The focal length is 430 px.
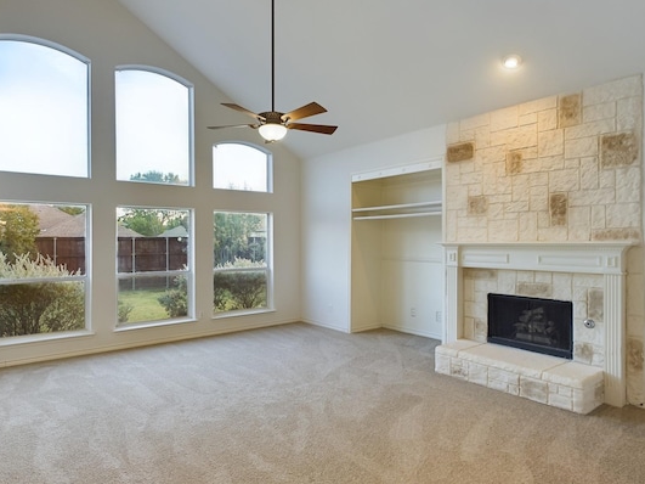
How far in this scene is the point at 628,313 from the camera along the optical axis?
4.23m

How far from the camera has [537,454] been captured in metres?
3.21

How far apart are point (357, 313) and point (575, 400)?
11.7 feet

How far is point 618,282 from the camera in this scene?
4.19 metres

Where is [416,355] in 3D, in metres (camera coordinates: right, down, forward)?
(1.20, 1.46, 5.71)

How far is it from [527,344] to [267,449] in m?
3.29

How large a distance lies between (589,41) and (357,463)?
4.05 m

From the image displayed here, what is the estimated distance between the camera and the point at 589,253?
4.34 m

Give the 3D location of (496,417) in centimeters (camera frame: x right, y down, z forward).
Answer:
(148, 150, 382)

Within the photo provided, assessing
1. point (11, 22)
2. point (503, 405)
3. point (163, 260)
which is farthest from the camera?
point (163, 260)

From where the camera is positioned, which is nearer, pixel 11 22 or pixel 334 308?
pixel 11 22

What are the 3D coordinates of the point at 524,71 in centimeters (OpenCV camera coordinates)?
(205, -174, 449)

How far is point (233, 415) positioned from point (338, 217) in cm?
404

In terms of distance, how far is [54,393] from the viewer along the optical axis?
4.22 metres

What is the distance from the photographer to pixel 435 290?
659 centimetres

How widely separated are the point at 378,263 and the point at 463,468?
4598 millimetres

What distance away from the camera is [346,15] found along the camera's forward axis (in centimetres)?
451

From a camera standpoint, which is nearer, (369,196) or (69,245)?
(69,245)

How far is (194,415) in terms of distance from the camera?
3.77 m

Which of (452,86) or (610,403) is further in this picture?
(452,86)

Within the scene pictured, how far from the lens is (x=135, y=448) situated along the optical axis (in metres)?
3.17

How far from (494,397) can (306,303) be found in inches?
160

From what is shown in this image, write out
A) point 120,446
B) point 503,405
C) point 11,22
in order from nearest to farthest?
point 120,446 → point 503,405 → point 11,22
